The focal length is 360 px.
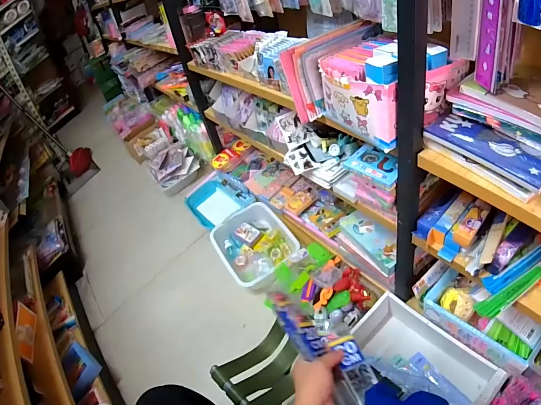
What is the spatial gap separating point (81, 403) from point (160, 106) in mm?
1591

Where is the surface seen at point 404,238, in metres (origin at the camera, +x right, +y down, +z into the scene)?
(0.273, 0.073, 0.699)

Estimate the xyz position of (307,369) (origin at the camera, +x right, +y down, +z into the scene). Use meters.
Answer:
(0.041, 0.221, 0.440)

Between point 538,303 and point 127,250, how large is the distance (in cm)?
147.5

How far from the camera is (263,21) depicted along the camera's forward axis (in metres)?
1.154

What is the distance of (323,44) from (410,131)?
24.0 centimetres

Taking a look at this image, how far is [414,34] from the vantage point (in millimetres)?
403

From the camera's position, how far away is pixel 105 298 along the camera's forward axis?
52.26 inches

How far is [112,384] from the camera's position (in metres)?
1.027

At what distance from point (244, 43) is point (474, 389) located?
1.109 metres

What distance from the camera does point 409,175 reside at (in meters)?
0.580

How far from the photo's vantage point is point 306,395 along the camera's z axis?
0.407m

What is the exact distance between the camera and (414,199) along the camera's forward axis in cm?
62.4

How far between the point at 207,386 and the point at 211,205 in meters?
0.728

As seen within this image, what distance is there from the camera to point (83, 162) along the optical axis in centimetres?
229.0

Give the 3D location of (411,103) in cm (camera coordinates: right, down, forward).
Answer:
(19.3, -14.7, 47.6)

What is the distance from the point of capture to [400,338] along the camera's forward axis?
90.1cm
